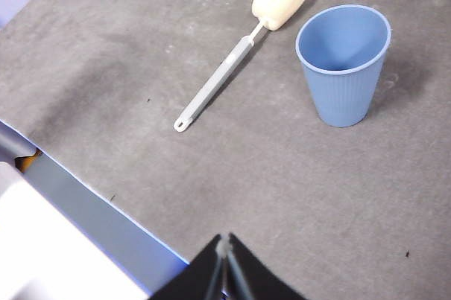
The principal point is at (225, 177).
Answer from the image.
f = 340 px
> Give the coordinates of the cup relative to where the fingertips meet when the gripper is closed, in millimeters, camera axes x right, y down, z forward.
(123, -167, 219)
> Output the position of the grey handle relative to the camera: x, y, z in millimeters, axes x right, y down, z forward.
(25, -180, 462)
